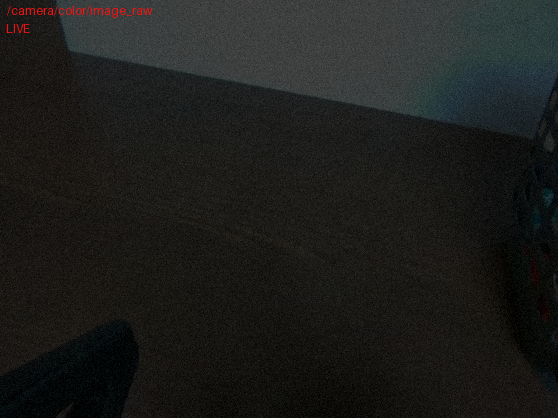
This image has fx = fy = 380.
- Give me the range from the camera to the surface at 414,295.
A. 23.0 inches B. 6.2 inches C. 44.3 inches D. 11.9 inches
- D.
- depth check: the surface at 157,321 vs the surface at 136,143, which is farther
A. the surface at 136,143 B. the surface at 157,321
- A.
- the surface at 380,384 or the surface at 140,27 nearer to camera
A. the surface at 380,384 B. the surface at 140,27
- A.
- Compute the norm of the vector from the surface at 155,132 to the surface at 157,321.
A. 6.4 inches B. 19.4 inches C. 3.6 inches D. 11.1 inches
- D.
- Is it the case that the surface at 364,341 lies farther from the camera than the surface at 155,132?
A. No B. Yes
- A.
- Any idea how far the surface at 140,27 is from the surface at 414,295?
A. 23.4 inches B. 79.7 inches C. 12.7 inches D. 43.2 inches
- A.
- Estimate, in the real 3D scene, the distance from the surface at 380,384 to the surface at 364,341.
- 1.3 inches
